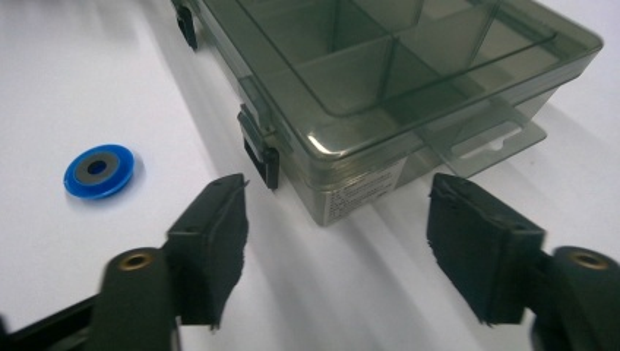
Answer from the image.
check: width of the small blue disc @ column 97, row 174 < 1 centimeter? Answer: no
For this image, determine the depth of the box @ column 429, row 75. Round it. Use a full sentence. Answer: In this image, the depth of the box @ column 429, row 75 is roughly 12 centimeters.
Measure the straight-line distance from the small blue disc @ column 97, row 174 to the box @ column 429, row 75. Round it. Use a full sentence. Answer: distance from the small blue disc @ column 97, row 174 to the box @ column 429, row 75 is roughly 14 centimeters
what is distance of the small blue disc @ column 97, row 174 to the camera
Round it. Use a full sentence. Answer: Along the camera's viewing axis, the small blue disc @ column 97, row 174 is 14 centimeters out.
